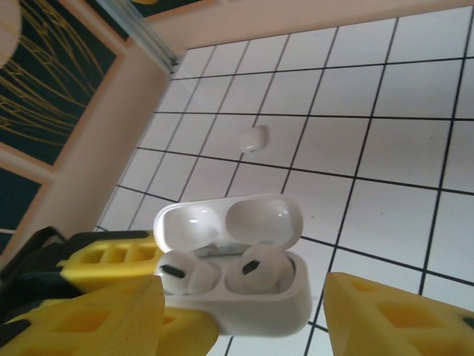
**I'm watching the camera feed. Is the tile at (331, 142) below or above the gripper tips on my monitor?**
Above.

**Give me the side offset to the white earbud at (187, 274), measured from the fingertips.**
Left: 1.9 cm.

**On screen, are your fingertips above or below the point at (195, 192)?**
Below.

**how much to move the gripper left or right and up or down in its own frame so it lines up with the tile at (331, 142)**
Right: 14.2 cm; down: 7.5 cm.

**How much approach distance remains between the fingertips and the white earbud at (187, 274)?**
0.8 cm.

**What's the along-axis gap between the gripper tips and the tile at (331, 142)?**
36.0 cm.

